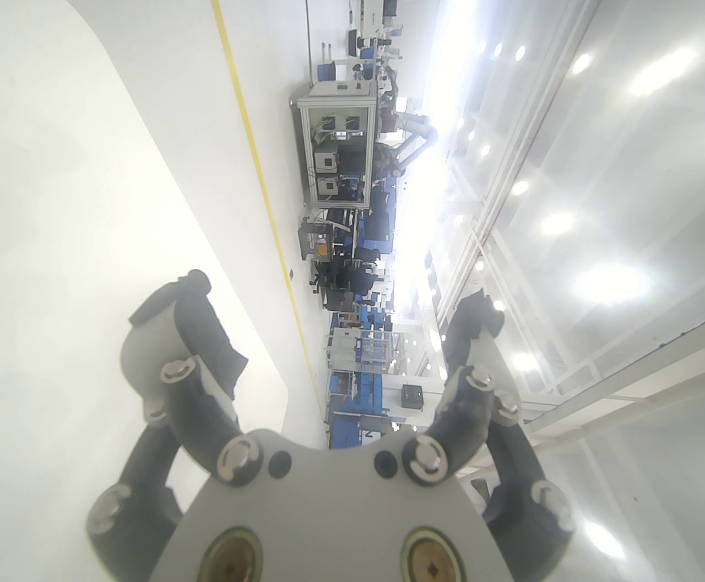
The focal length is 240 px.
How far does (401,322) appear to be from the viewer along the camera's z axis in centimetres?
675.2

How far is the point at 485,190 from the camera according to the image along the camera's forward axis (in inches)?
221.67

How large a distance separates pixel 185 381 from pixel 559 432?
706.1 centimetres

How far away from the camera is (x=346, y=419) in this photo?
20.594 feet

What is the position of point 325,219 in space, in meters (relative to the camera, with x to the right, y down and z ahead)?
(-0.187, -0.976, 3.443)

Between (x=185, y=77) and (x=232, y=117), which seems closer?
(x=185, y=77)

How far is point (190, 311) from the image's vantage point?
97 millimetres

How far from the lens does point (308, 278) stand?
382.5 cm

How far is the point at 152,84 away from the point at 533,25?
651.0 centimetres

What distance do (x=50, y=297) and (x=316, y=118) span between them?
3145 mm

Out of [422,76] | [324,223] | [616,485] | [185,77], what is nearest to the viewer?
[185,77]

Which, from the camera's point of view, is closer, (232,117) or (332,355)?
(232,117)

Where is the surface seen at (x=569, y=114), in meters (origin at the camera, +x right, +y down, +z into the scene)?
(3.762, -2.836, 4.000)

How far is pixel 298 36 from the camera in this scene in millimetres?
2621

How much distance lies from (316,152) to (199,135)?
187.6cm

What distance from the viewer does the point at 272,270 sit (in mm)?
2356

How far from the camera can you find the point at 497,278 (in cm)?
541.3

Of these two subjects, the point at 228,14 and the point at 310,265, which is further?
the point at 310,265

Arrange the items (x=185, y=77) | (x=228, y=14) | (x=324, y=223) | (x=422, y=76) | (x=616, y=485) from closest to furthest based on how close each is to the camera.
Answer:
1. (x=185, y=77)
2. (x=228, y=14)
3. (x=324, y=223)
4. (x=616, y=485)
5. (x=422, y=76)

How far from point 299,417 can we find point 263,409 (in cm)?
350.4

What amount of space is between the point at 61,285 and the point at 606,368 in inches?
232.33

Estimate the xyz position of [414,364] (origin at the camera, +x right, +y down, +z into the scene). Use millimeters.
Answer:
(2148, 2132, 6982)

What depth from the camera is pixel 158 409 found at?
7.4cm
